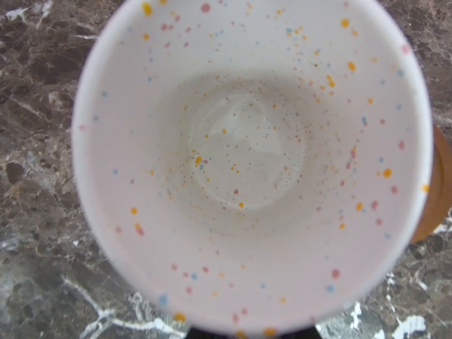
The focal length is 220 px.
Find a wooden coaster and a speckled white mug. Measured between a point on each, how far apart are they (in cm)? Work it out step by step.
Wooden coaster: pixel (441, 191), depth: about 17.6 cm
Speckled white mug: pixel (252, 123), depth: about 14.3 cm
Gap in the image plane: about 16.2 cm
Depth gap = 17.6 - 14.3 = 3.3 cm
Straight-line distance = sqrt(gap in the image plane^2 + depth gap^2) = sqrt(16.2^2 + 3.3^2) = 16.5 cm
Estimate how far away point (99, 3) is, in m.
0.203
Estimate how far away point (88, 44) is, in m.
0.199
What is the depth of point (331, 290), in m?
0.056
